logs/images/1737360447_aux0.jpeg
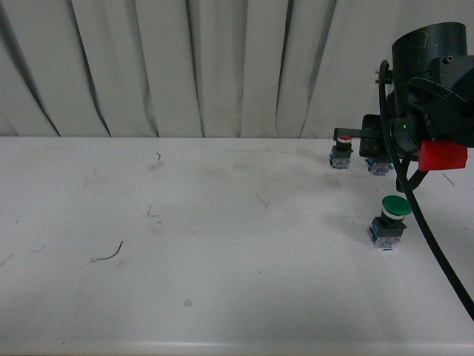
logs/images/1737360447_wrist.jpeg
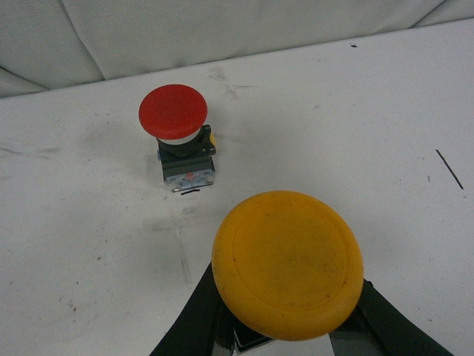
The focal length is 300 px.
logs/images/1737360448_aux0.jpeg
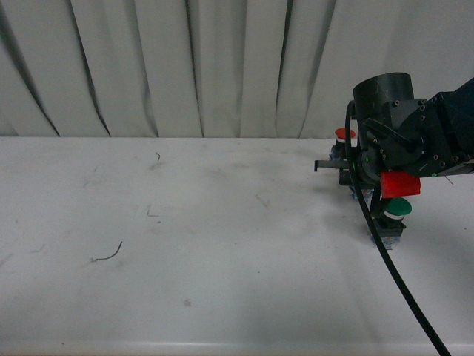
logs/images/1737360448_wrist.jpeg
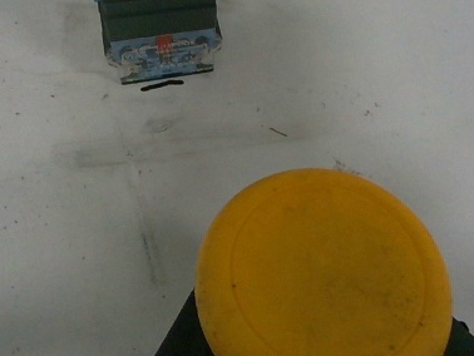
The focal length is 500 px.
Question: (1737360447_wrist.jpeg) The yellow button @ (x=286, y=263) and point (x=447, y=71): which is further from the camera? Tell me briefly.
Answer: Point (x=447, y=71).

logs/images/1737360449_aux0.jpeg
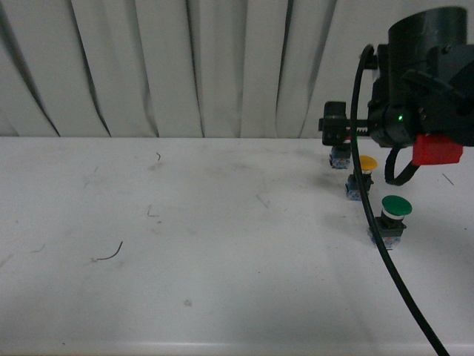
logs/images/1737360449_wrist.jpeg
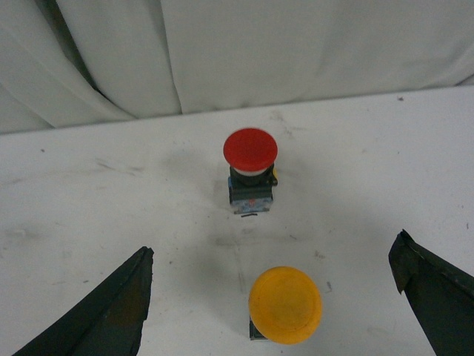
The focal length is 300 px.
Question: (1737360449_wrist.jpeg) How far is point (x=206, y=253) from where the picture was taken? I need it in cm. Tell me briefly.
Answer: About 24.4 cm from the camera.

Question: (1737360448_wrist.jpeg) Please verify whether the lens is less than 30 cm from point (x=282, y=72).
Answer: yes

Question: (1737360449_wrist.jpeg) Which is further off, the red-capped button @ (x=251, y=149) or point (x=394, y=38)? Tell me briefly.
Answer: It's point (x=394, y=38).

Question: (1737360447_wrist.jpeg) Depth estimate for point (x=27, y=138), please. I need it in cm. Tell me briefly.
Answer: 24.4 cm.

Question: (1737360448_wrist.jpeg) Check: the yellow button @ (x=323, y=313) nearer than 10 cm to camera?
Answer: yes

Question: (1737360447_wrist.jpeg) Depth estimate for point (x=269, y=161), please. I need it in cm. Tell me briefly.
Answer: 23.6 cm from the camera.

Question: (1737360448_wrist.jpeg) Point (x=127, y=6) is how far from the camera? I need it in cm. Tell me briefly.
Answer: The camera is 13.3 cm from point (x=127, y=6).

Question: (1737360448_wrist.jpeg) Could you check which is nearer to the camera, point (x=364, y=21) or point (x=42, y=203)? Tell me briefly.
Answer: Point (x=42, y=203).

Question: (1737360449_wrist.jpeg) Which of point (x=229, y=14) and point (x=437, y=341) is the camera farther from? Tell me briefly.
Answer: Point (x=229, y=14) sits farther back.

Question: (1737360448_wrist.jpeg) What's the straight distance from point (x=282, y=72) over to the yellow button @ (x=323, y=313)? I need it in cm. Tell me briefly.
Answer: ~12.1 cm

